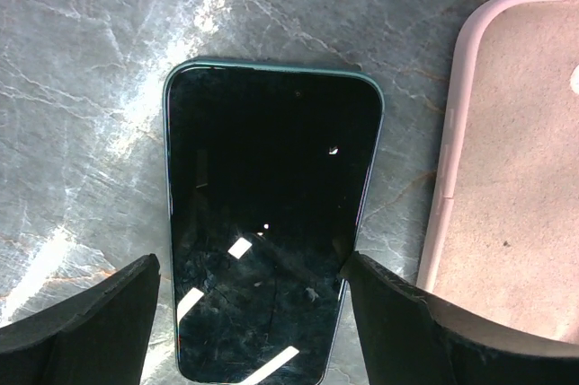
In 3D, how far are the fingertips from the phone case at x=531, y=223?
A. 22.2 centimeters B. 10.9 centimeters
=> B
